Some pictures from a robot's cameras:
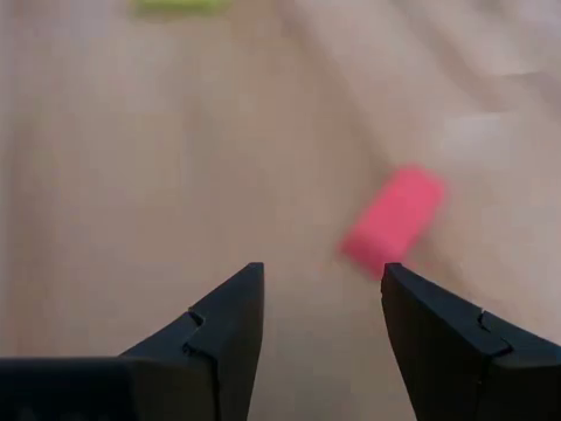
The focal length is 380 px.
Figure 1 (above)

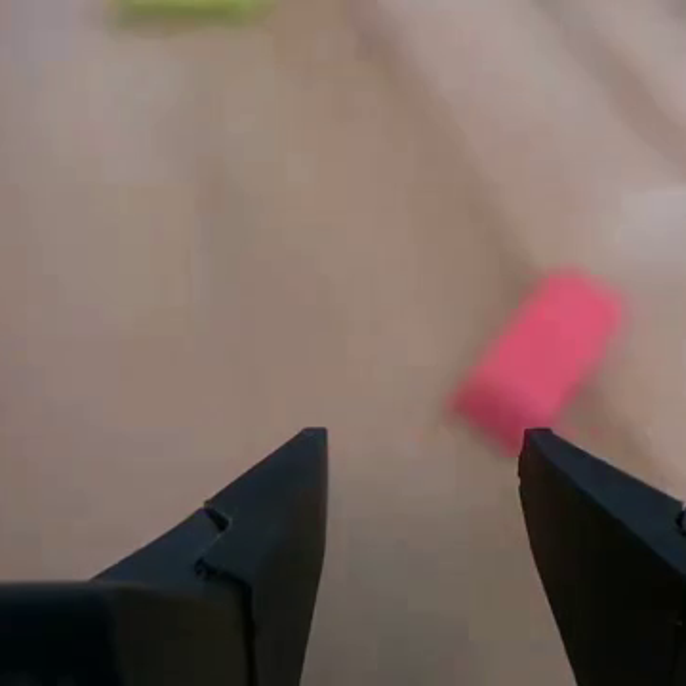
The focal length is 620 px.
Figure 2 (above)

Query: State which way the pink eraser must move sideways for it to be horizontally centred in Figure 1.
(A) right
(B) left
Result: (B) left
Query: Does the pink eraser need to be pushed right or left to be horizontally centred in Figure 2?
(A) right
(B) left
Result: (B) left
